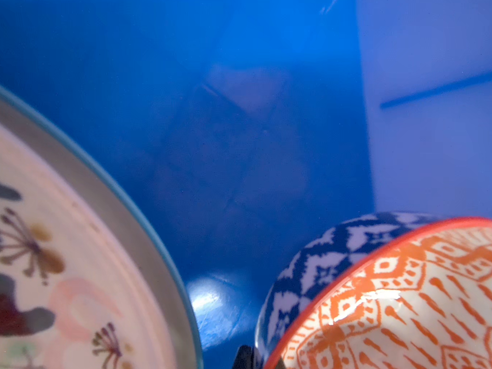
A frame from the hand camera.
[request] Which border of the frame, left or right, lies furthest from the orange patterned bowl seen at [391, 349]?
[reply] left
[request] Bucketing x into two bins where bin 0 is the left half, which does the part of the orange patterned bowl seen at [391, 349] fall in, column 1 or column 0?
[reply] column 1
